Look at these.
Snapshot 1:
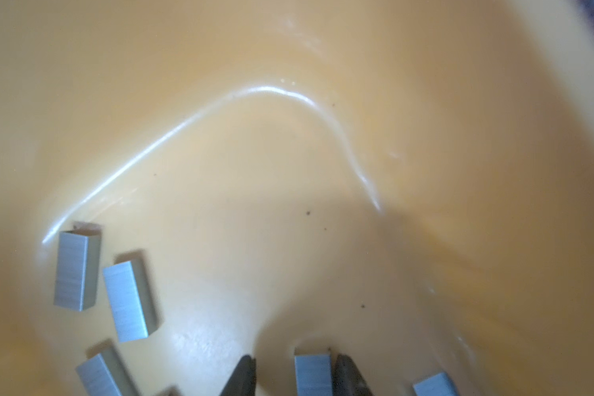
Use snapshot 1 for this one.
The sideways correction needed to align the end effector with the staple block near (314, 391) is 0.9 cm right.
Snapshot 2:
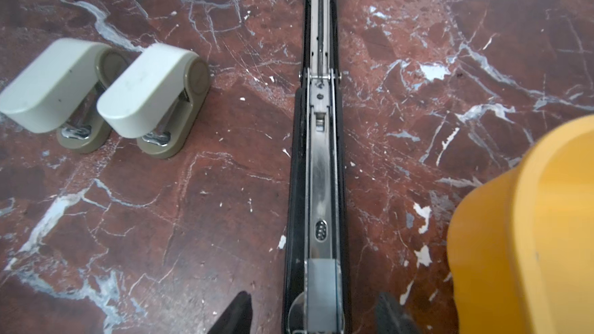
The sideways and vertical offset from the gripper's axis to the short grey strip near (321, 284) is 0.6 cm right and 0.1 cm up.
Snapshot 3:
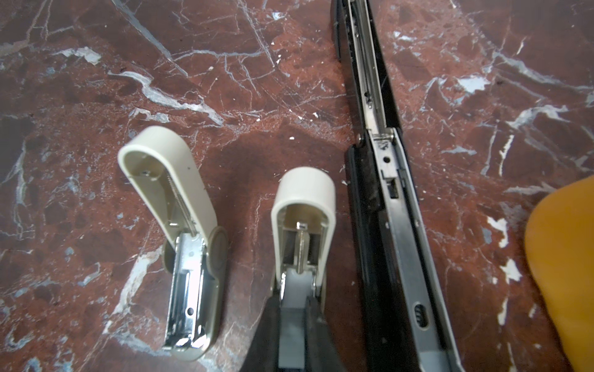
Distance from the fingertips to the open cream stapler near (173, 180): 7.1 cm.
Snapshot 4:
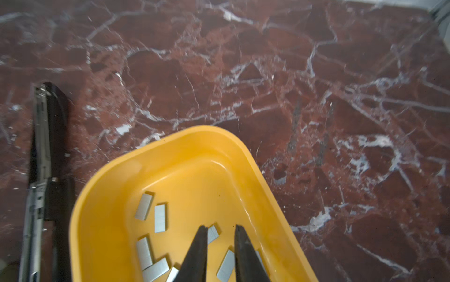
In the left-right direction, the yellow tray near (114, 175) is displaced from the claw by 10.1 cm left.
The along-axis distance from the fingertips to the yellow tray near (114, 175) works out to 6.4 cm.
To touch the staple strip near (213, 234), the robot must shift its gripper 0.5 cm left, 8.0 cm down and 5.5 cm forward.
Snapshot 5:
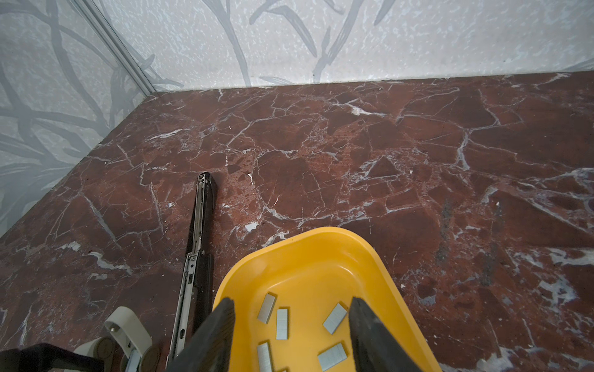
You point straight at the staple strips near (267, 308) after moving 2.4 cm left and 13.8 cm down.
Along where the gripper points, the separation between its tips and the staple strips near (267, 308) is 9.7 cm.
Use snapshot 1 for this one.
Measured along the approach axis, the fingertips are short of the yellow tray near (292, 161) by 3.1 cm.
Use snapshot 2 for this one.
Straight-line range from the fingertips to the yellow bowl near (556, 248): 14.7 cm.
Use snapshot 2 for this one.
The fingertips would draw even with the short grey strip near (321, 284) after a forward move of 0.8 cm.
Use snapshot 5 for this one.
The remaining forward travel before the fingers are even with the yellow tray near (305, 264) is 12.5 cm.
